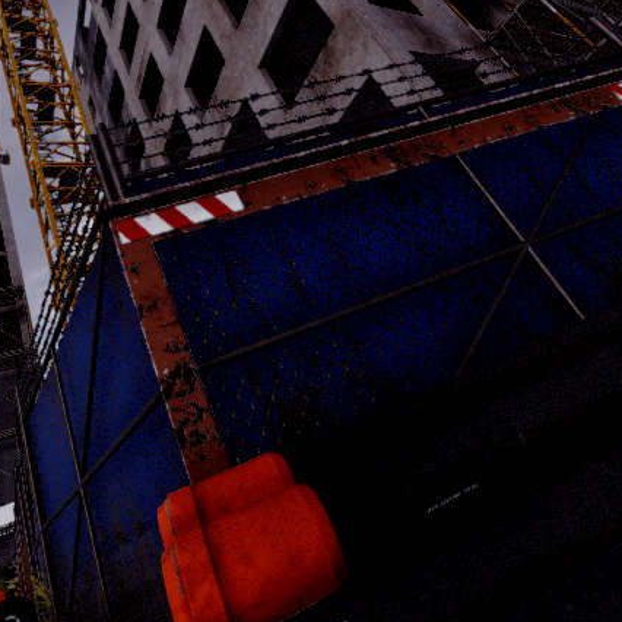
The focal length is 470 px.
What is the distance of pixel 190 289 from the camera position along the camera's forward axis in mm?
2259

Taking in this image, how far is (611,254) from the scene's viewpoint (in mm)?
2884

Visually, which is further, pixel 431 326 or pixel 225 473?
pixel 431 326

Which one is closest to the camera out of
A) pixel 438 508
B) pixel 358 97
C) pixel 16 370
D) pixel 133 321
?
pixel 438 508

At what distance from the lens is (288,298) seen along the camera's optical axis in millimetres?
2378

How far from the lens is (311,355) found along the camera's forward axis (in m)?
2.29

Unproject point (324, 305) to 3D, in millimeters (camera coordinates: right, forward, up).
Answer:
(61, 2401, 37)

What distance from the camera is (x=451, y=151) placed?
2.49m

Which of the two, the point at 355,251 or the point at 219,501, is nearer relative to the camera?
the point at 219,501

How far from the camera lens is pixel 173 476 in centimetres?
236

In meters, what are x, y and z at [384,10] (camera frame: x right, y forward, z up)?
(1.85, 11.10, 7.53)

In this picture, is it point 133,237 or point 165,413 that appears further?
point 165,413

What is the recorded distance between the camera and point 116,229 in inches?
76.5

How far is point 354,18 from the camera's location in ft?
34.5

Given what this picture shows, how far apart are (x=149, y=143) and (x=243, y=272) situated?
2243cm

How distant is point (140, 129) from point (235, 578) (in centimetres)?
2504

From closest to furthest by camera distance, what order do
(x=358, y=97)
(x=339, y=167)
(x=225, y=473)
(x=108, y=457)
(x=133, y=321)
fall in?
(x=225, y=473), (x=339, y=167), (x=133, y=321), (x=108, y=457), (x=358, y=97)

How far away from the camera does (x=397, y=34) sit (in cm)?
1066

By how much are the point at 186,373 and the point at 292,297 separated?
779 millimetres

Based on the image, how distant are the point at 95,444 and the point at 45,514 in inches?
90.3

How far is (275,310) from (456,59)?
38.8 ft

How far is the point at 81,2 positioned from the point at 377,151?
3500cm

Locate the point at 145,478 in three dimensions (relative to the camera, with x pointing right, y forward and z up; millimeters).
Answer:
(-930, 2647, -914)
